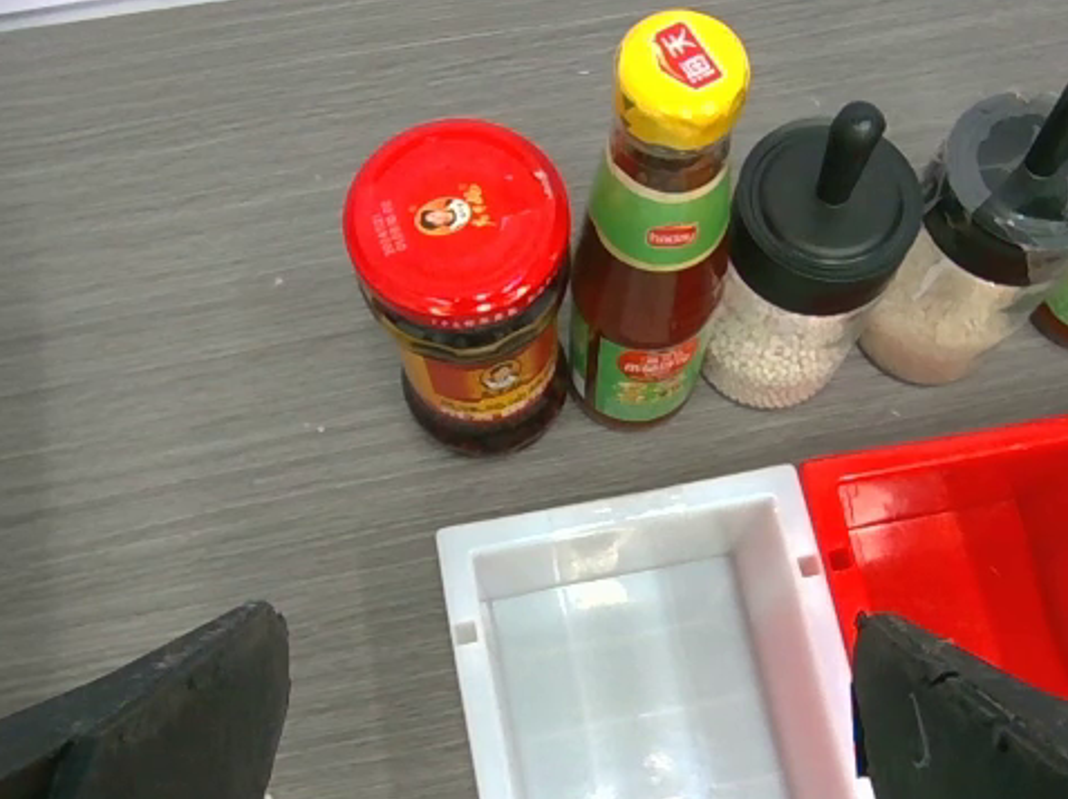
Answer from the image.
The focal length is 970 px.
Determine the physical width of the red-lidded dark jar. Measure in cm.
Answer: Around 5.9 centimetres, I'd say.
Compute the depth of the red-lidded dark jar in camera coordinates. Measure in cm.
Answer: Estimated at 27.7 centimetres.
